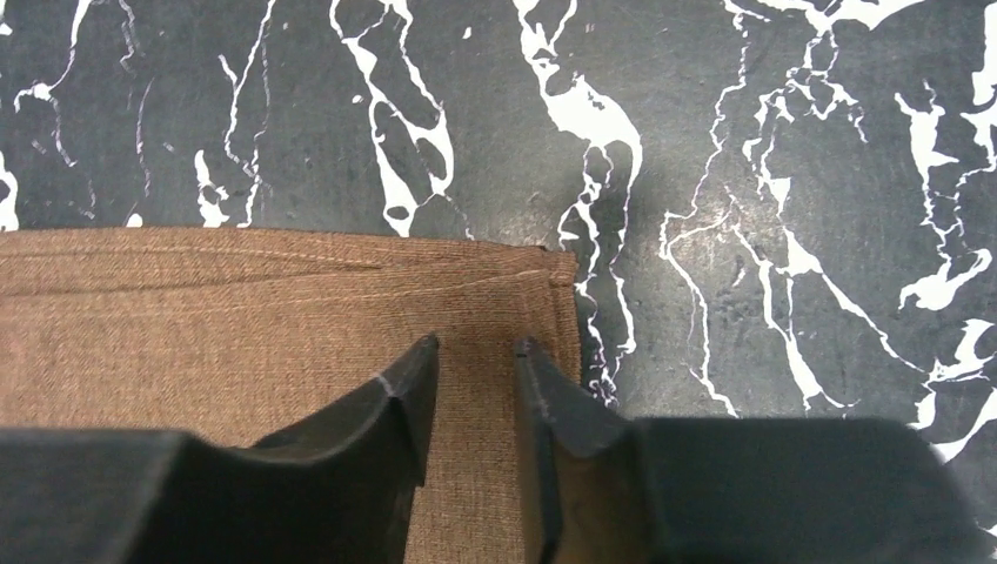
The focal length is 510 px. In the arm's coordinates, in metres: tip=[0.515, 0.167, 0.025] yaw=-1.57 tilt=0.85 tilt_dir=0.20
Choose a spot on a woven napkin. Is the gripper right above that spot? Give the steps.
Woven napkin: pixel (199, 329)
Spot straight below the gripper: (477, 344)
Offset right in the image ≈ -0.097 m
Offset up in the image ≈ 0.003 m
Image right, in the arm's axes = (cos(yaw), sin(yaw)) = (cos(-1.57), sin(-1.57)) = (0.001, -1.000)
Image up, in the arm's axes = (-sin(yaw), cos(yaw)) = (1.000, 0.001)
Move = offset right × image right + offset up × image up = -0.097 × (0.001, -1.000) + 0.003 × (1.000, 0.001) = (0.003, 0.097) m
Target = tip + move = (0.515, 0.167) + (0.003, 0.097) = (0.518, 0.264) m
Distance to move = √(0.003² + 0.097²) = 0.097 m
Lined up (within 0.02 m)? 0.097 ≥ 0.02, so no
